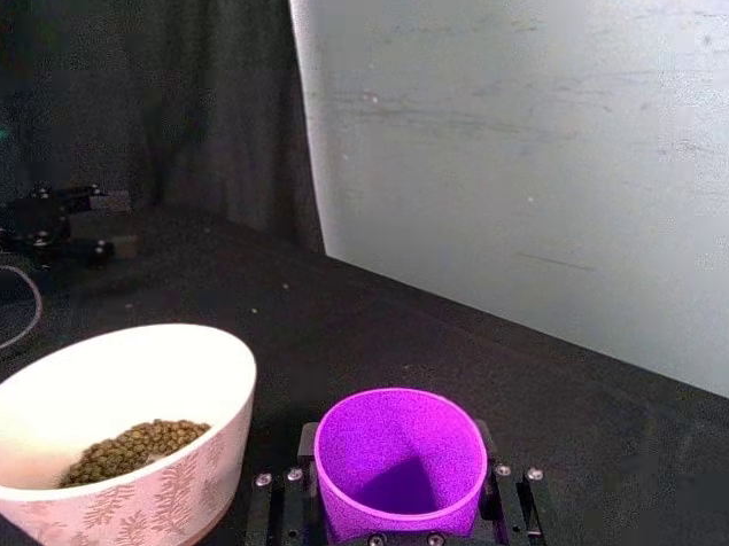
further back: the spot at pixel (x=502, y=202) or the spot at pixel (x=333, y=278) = The spot at pixel (x=502, y=202)
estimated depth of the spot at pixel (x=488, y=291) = 79.5 centimetres
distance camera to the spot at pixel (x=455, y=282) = 84.3 centimetres
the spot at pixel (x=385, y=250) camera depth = 94.5 centimetres
